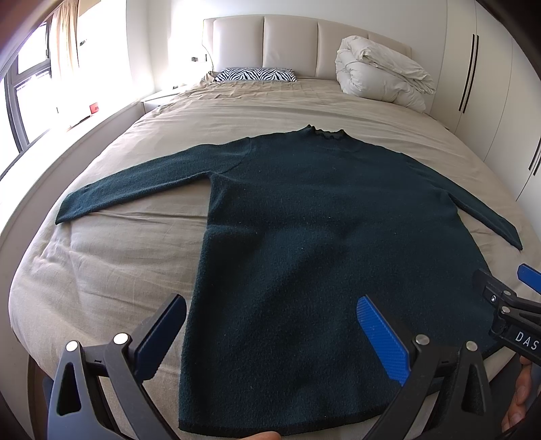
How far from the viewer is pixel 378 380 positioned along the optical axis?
0.456 feet

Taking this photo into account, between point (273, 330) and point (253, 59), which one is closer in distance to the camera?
point (273, 330)

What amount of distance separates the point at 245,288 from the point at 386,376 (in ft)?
0.563

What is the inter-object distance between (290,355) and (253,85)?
4.437ft

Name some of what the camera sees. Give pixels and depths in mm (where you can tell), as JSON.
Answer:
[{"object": "window ledge", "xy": [67, 125]}, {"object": "dark teal knit sweater", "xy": [304, 237], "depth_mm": 257}, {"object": "bed", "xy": [101, 270], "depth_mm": 206}, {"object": "zebra-print pillow", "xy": [255, 75], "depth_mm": 1202}, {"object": "bundled white duvet", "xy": [382, 79], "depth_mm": 875}, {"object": "padded headboard", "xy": [290, 44]}]

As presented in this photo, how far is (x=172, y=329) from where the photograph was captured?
88 mm

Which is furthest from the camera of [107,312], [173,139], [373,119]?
[373,119]

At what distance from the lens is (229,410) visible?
12.5 cm

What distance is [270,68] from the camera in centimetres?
125.9

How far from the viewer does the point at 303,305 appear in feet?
0.642

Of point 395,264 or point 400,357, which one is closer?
point 400,357

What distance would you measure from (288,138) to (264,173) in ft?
0.508

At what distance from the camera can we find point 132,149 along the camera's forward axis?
17.34 inches

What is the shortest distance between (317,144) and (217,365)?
0.446 metres

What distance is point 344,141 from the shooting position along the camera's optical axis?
0.448 m

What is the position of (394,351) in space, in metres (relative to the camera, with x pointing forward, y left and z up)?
(0.062, -0.049, -0.047)

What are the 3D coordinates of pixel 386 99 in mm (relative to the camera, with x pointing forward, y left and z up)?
(983, -743, 869)

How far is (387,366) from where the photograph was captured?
0.213ft
